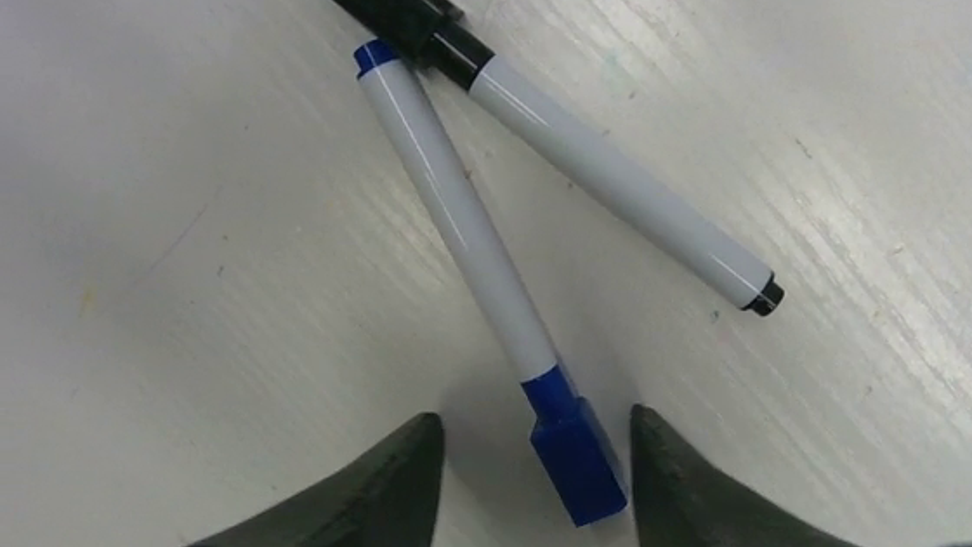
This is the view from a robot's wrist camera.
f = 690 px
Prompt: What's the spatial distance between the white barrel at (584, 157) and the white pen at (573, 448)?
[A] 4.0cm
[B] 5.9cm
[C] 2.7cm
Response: [B]

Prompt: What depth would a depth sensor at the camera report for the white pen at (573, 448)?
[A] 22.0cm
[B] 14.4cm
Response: [B]

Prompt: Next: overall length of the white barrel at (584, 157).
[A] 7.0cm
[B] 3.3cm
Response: [A]

